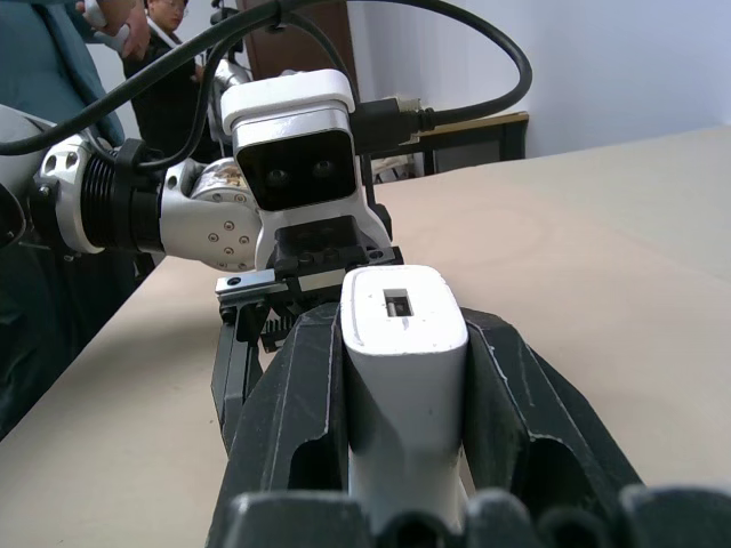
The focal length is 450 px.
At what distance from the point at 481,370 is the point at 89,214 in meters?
0.25

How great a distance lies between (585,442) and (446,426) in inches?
0.96

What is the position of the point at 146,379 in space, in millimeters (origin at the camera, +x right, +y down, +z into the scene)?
(-123, 62, 261)

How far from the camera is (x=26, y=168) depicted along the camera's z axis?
234 mm

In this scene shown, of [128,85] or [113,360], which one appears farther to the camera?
[113,360]

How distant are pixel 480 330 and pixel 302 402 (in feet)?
0.11

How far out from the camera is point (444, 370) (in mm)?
74

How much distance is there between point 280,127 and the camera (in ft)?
0.49

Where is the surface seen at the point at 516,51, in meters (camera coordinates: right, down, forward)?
(0.068, -0.096, 0.194)

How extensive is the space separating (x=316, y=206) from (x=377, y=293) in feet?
0.33

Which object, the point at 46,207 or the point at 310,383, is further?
the point at 46,207

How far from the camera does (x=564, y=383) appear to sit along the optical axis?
0.219ft

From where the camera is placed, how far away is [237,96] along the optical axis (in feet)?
0.52

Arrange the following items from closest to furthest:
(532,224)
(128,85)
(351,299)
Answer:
1. (351,299)
2. (128,85)
3. (532,224)

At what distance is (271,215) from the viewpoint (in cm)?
18.2

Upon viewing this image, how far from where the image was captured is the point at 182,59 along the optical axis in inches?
6.43

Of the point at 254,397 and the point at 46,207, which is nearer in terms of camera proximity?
the point at 254,397

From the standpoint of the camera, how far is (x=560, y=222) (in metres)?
0.42

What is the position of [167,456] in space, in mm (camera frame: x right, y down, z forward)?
(-86, 82, 202)

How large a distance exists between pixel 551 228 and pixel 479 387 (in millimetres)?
370

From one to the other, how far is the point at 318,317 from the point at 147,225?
20.8 centimetres

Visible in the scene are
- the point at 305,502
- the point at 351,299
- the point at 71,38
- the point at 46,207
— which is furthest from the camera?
the point at 71,38

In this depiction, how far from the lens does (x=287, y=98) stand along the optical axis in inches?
5.95
